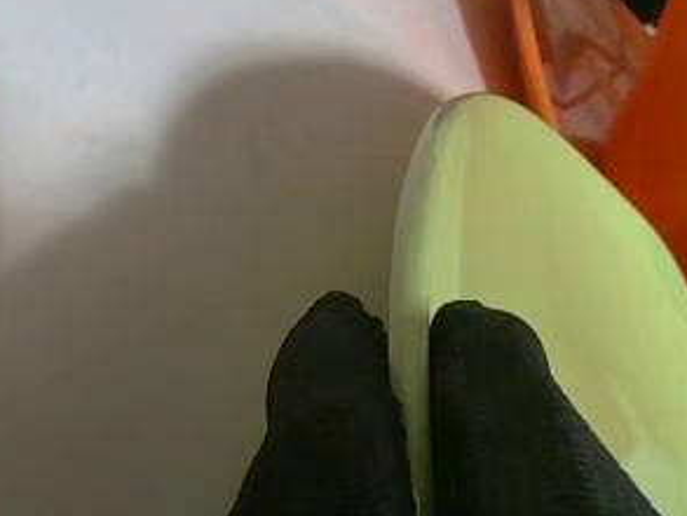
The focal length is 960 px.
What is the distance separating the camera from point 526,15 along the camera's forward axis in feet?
0.842

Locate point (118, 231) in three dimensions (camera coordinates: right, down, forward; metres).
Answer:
(-0.028, -0.003, 0.117)

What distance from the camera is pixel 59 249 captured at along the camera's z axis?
4.27 inches

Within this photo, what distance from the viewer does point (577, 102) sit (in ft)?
0.932

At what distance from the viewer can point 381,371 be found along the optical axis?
8.1cm

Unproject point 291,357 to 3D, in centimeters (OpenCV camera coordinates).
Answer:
(-0.5, 0.9, 8.4)

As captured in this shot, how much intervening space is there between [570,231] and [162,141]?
109mm

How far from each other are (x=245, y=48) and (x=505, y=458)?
4.33 inches

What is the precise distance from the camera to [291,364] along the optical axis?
0.271 feet

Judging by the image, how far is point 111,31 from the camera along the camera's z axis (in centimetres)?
13.3

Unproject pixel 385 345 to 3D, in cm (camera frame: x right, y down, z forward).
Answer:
(0.4, 0.8, 8.8)

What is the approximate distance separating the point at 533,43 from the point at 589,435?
20.2cm

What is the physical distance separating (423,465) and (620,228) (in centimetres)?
16.3

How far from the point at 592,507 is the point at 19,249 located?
0.069 meters

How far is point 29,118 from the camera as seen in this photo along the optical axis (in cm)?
11.4

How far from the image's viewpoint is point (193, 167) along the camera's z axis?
135 mm

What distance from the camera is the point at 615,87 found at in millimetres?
320

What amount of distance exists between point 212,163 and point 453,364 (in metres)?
0.071
